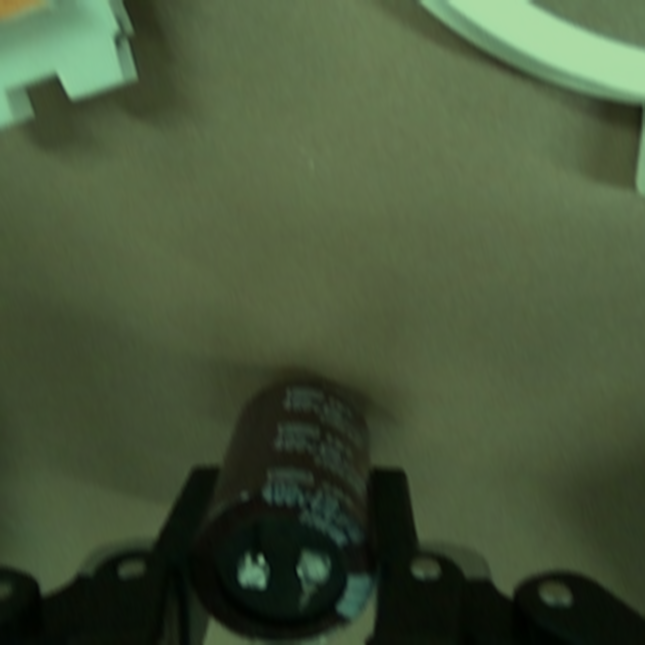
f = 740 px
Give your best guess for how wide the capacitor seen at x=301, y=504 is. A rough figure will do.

27 mm

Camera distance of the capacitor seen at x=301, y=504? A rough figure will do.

119 mm

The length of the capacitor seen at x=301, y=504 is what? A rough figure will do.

50 mm

